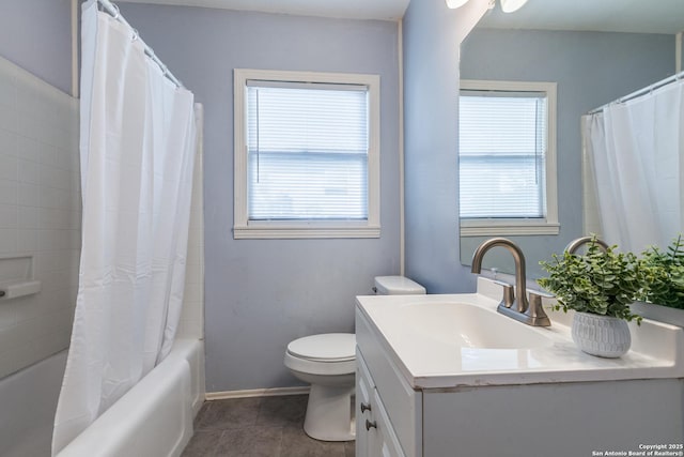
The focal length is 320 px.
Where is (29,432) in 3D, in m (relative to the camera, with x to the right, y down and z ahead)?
(-1.38, 0.90, 1.44)

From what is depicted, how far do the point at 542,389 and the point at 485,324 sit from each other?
45 cm

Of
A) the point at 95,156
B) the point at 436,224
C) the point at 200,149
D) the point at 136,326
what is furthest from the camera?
the point at 200,149

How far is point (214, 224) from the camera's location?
2045mm

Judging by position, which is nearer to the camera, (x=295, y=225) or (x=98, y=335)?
(x=98, y=335)

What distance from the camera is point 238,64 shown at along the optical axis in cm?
206

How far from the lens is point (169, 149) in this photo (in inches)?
65.0

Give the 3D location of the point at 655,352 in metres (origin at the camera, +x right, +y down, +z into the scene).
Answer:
(0.58, 0.23, 0.60)

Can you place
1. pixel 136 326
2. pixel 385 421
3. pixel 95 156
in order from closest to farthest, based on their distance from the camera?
pixel 385 421, pixel 95 156, pixel 136 326

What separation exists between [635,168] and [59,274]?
245cm

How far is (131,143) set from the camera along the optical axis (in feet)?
4.15

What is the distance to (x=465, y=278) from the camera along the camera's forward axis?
1364 millimetres

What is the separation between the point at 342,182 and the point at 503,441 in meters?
1.77

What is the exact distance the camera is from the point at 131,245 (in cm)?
126

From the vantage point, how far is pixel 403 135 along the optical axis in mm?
2166

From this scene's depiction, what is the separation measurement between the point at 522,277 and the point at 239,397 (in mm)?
1867

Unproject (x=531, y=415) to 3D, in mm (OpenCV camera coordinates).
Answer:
(315, 310, 539)

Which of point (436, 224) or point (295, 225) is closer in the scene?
point (436, 224)

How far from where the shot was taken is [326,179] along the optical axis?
214cm

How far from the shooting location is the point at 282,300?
2092 millimetres

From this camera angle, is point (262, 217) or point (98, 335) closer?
point (98, 335)

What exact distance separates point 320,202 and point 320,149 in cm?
35

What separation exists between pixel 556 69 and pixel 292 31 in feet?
5.64
